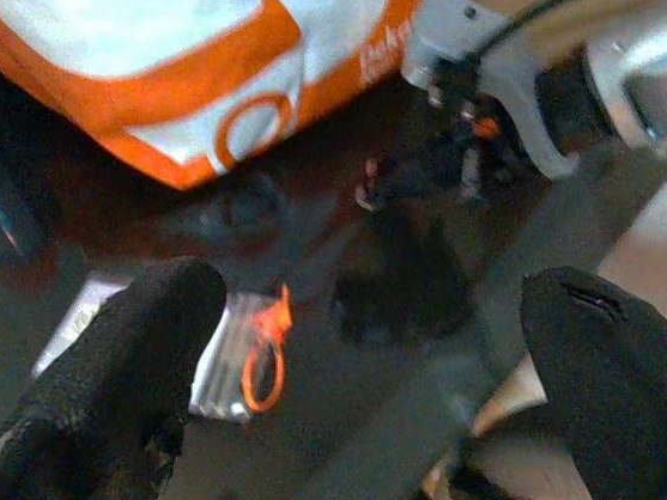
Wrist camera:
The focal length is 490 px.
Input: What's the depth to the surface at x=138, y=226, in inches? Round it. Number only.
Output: 10
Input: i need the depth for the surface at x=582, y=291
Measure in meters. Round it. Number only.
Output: 0.08
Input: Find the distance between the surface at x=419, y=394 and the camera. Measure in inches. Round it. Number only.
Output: 9
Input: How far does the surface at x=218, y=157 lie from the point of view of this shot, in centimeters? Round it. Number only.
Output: 28
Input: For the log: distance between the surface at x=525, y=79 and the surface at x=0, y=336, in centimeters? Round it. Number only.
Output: 27
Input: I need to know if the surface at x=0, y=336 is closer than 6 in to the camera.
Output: no
